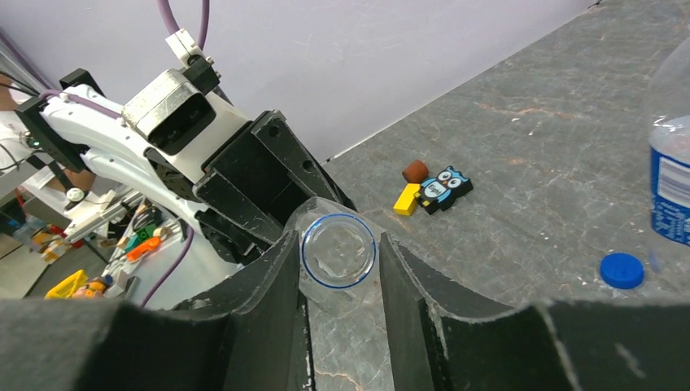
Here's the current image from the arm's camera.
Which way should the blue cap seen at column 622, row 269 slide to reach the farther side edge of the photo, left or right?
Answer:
left
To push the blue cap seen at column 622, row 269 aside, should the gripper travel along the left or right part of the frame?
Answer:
right
